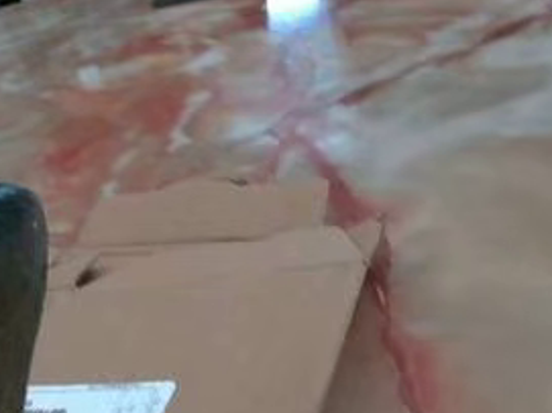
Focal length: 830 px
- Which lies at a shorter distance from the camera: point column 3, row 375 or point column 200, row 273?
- Point column 3, row 375
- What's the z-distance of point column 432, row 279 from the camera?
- Roughly 255 mm
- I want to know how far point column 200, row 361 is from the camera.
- Roughly 243 mm
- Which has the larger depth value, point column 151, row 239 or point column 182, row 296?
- Point column 151, row 239
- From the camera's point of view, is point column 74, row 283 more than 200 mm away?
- Yes
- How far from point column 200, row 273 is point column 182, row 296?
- Roughly 13 mm
